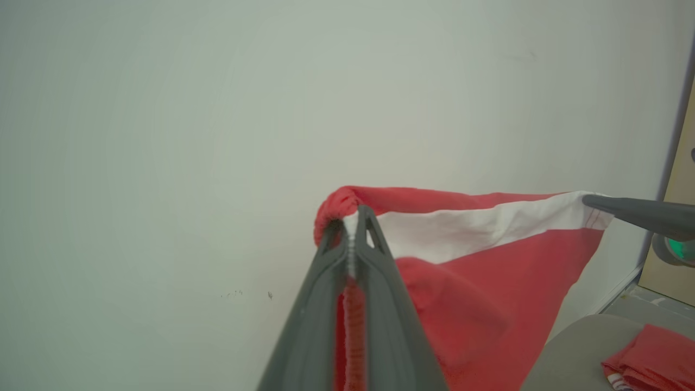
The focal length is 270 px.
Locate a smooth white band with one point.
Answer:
(477, 228)

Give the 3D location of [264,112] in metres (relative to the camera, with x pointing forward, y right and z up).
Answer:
(0.276, -0.088, 0.101)

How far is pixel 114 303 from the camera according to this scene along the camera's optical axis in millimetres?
233

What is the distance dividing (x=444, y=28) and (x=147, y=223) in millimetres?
467

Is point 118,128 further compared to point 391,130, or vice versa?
point 391,130

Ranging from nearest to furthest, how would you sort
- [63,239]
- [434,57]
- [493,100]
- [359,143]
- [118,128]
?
[63,239] → [118,128] → [359,143] → [434,57] → [493,100]

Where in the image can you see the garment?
[488, 283]

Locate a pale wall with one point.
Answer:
[163, 135]

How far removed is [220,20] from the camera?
26.7cm

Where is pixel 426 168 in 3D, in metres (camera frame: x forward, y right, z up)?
(0.418, 0.127, 0.061)

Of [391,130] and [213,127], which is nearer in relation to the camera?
[213,127]

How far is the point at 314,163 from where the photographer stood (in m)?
0.305

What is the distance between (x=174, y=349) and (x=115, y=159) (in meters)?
0.205

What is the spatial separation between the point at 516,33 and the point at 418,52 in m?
0.217

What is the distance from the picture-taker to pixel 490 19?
413 millimetres

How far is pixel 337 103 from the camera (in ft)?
1.059

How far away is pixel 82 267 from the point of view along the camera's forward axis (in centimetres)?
21.7

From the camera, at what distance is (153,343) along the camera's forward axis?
254 mm

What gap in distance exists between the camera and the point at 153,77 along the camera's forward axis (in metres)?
0.254

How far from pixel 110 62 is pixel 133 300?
233 mm
